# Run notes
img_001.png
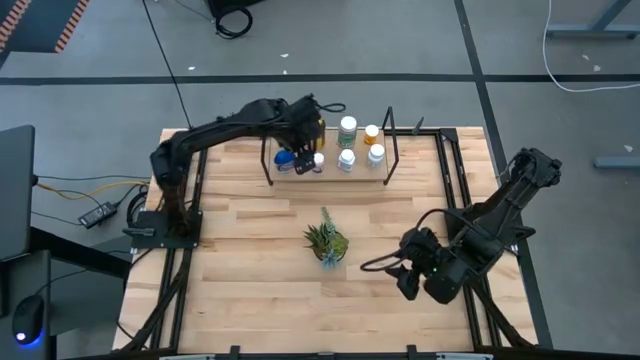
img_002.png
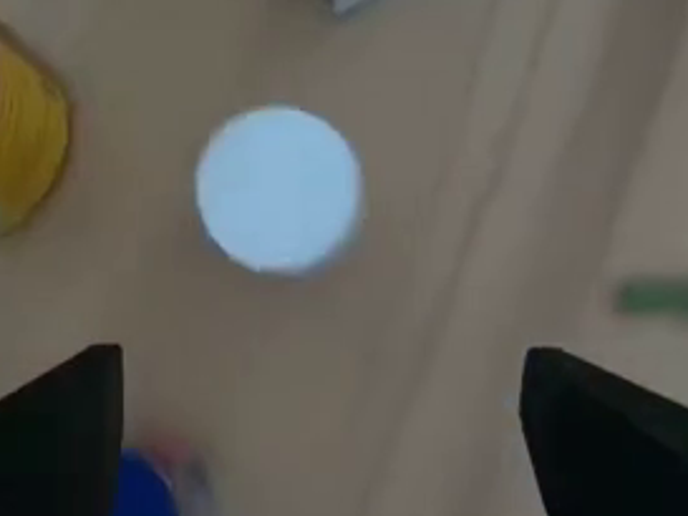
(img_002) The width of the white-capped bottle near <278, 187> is 3.8 centimeters.
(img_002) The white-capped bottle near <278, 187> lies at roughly 18.6 centimeters from the camera.
